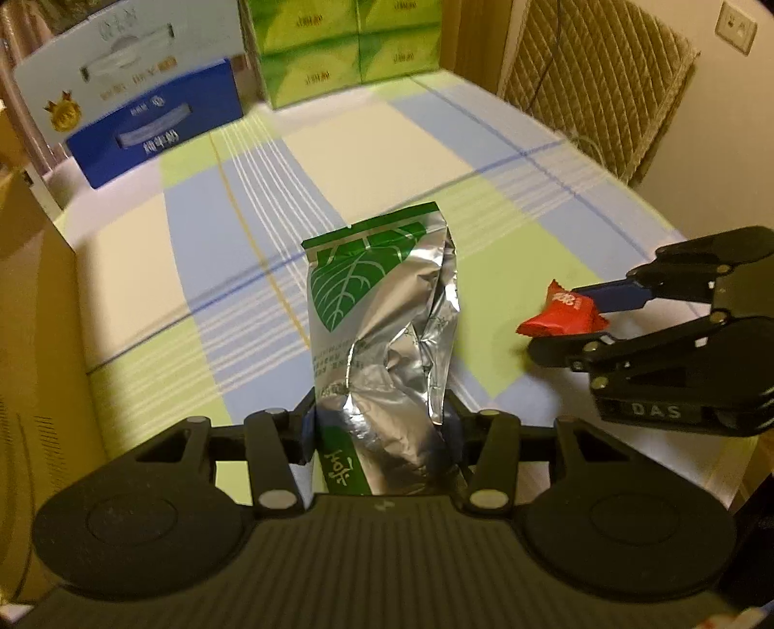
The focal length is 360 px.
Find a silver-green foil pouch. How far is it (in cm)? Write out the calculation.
Location: (381, 338)
Edges: (311, 355), (453, 346)
Span in pixels = sqrt((453 - 311)^2 + (355 - 346)^2) = 142 px
Actual span: about 5.6 cm
Depth = focal length * actual span / span in pixels = 360 * 5.6 / 142 = 14.2 cm
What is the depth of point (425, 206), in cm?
16.0
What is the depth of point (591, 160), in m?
0.366
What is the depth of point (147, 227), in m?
0.299
